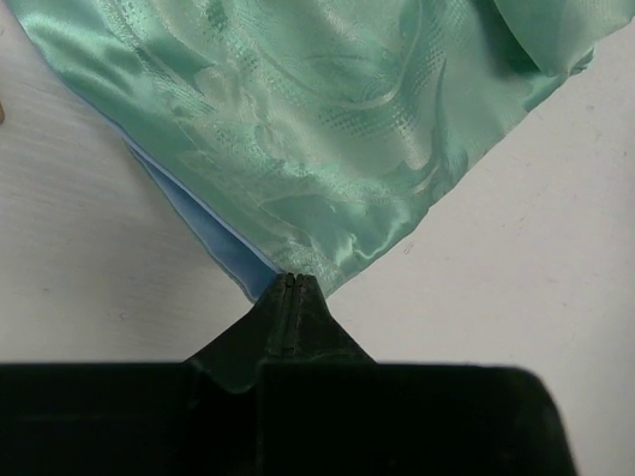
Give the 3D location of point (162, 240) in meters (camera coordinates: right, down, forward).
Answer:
(-0.069, 0.001, 0.209)

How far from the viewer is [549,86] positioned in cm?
22.5

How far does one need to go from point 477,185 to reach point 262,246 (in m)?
0.12

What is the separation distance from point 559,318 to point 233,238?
220 mm

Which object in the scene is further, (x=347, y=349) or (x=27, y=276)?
(x=27, y=276)

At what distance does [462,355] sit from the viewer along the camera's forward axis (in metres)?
0.29

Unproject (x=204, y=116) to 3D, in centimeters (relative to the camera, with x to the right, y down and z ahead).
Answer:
(-4.5, -4.8, 18.5)

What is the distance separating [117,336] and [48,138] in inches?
3.72

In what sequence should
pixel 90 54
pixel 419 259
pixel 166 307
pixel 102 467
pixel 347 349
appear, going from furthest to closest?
pixel 419 259, pixel 166 307, pixel 90 54, pixel 347 349, pixel 102 467

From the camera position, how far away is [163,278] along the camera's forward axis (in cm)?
21.6

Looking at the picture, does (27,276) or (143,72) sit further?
(27,276)

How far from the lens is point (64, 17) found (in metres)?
0.16

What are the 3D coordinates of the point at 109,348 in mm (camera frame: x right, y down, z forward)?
(-98, 52, 222)

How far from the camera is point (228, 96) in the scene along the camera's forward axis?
186mm

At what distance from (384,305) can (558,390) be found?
163mm

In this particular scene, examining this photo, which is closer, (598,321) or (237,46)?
(237,46)

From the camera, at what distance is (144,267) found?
21.2 centimetres

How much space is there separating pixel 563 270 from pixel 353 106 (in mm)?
175

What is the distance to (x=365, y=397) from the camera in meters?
0.03

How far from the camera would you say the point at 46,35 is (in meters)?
0.16

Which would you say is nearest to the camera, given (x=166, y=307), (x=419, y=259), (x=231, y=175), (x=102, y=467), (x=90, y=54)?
(x=102, y=467)

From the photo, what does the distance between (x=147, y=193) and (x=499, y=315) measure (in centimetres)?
21.2

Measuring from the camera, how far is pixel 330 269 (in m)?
0.21
